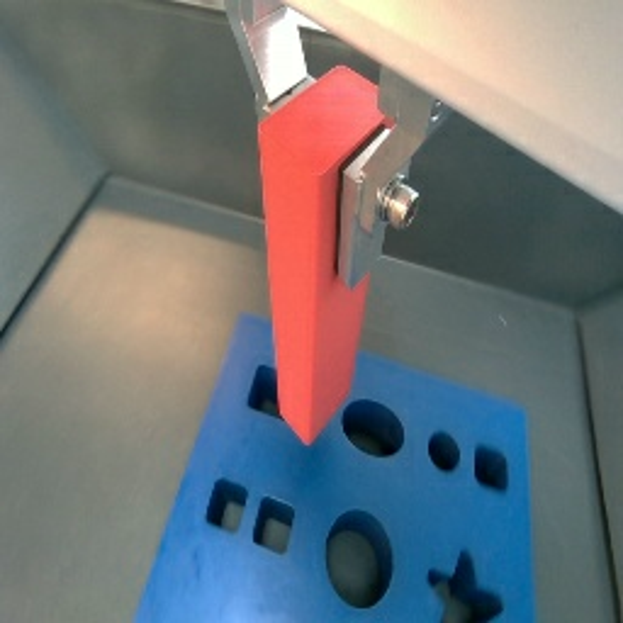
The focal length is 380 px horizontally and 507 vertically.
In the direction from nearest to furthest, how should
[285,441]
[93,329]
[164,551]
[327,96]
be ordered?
1. [327,96]
2. [164,551]
3. [285,441]
4. [93,329]

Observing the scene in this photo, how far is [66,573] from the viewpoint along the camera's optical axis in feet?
0.90

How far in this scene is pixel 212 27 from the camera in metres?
0.34

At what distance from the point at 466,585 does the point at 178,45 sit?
0.40m

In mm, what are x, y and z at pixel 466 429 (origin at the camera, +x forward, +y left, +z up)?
(278, -119, -65)

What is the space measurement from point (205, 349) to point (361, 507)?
0.18m

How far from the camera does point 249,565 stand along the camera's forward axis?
23.6cm

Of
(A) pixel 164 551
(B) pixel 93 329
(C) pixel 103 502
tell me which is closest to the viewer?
(A) pixel 164 551

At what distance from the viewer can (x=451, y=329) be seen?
1.234ft

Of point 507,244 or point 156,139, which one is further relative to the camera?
point 156,139

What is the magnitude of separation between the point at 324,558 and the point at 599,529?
22.9 cm

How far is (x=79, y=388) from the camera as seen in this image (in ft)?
1.11

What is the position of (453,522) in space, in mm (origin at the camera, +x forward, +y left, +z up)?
(250, -99, -105)

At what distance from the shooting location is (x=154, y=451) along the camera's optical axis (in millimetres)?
315

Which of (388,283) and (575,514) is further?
(388,283)

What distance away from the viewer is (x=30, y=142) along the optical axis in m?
0.39

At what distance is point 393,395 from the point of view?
289 mm

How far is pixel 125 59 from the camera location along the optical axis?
36.4cm

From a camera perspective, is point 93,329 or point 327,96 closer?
point 327,96

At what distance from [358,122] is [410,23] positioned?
0.04 meters

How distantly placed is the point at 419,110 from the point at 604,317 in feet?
1.22

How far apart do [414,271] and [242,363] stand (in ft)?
0.69

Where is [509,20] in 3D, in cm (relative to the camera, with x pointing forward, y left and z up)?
(6.2, -3.4, 3.6)
